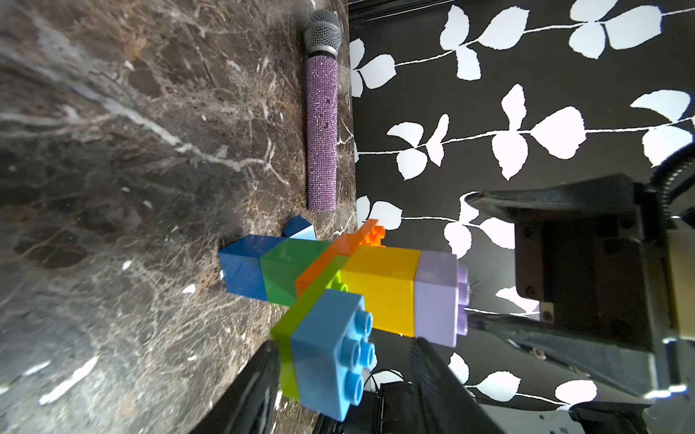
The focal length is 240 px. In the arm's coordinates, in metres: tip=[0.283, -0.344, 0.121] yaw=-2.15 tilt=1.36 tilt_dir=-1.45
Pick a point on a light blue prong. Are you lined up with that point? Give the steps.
Light blue prong: pixel (351, 354)
Spot straight below the gripper: (140, 330)
Gap right in the image ~ -0.008 m (measured parallel to the ground, though from here the point appears right of the landing spot)
Gap up in the image ~ 0.001 m
Image right, in the arm's axes = (cos(yaw), sin(yaw)) = (cos(-2.15), sin(-2.15)) = (-0.547, -0.837)
Image up, in the arm's axes = (-sin(yaw), cos(yaw)) = (0.837, -0.547)
Move = gap right * image right + gap up * image up = -0.008 * (-0.547, -0.837) + 0.001 * (0.837, -0.547) = (0.005, 0.006) m
Target = tip + move = (0.283, -0.344) + (0.005, 0.006) = (0.288, -0.338) m
Distance to move = sqrt(0.005**2 + 0.006**2) = 0.008 m
Lined up (within 0.02 m)? 0.008 < 0.02, so yes
